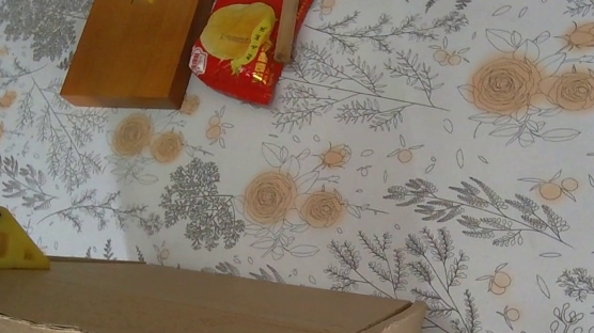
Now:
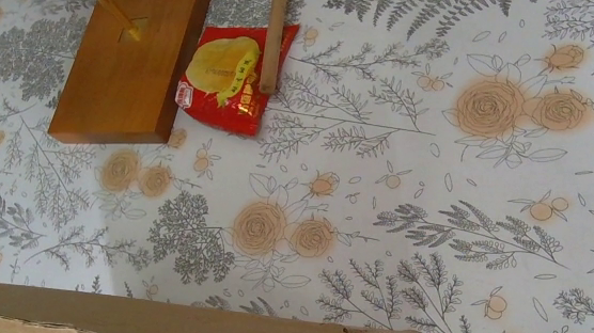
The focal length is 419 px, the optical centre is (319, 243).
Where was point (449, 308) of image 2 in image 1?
[454, 282]
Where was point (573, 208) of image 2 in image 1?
[582, 189]
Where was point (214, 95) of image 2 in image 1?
[228, 62]
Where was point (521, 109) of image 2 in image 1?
[537, 87]
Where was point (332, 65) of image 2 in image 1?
[349, 35]
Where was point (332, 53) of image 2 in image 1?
[349, 23]
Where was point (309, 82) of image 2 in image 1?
[324, 52]
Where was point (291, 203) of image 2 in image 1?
[302, 173]
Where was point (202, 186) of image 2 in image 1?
[214, 153]
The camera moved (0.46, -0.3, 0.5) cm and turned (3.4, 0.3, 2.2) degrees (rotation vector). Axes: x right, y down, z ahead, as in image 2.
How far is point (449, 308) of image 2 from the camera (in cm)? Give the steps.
Same point in image 1: (454, 282)
Lens distortion: small
Corrected for the turn = (454, 282) rotated by (-3.4, -0.3, -2.2) degrees = (454, 302)
Shift in y = 302 - 308 = -6 px, too small to triangulate
Estimated depth ≈ 24.0 cm
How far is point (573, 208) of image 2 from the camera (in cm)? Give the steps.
Same point in image 1: (582, 189)
Lens distortion: small
Corrected for the turn = (582, 189) rotated by (-3.4, -0.3, -2.2) degrees = (575, 204)
Shift in y = 204 - 208 = -4 px, too small to triangulate
Estimated depth ≈ 23.6 cm
